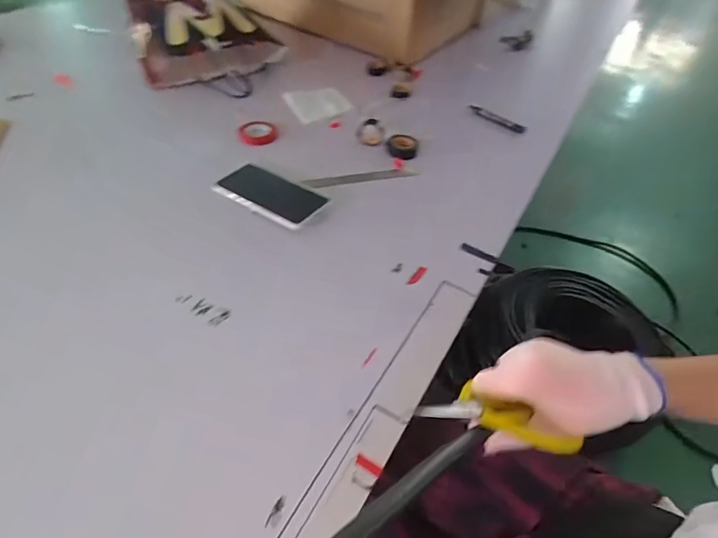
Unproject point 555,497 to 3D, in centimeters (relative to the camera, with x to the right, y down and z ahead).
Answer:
(20.1, 23.4, 43.6)

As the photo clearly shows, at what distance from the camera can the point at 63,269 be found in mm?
464

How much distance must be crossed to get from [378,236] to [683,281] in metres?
1.808

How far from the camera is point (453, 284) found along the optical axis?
1.723 ft

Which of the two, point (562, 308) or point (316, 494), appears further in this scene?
point (562, 308)

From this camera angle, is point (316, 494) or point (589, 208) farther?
point (589, 208)

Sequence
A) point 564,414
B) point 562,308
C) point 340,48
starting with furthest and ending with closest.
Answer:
point 562,308
point 340,48
point 564,414

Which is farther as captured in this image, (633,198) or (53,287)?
(633,198)

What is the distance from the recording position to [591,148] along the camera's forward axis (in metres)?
1.513

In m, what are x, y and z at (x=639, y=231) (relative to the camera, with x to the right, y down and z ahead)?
(1.164, -0.156, 1.772)

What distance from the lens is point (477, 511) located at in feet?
1.424

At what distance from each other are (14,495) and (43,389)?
0.104 m

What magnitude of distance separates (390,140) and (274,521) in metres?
0.576

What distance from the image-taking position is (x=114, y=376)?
0.497m

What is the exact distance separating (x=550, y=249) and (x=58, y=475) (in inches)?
62.70

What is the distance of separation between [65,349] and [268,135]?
42.6 centimetres

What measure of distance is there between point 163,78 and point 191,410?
64.4 cm

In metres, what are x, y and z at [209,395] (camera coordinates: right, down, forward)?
(-0.189, 0.159, 0.537)

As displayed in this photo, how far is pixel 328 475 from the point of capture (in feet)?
1.185

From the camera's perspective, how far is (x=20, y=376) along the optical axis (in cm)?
45.9

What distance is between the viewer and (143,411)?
505 mm

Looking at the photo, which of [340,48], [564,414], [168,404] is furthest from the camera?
[340,48]

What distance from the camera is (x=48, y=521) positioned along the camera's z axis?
0.437m
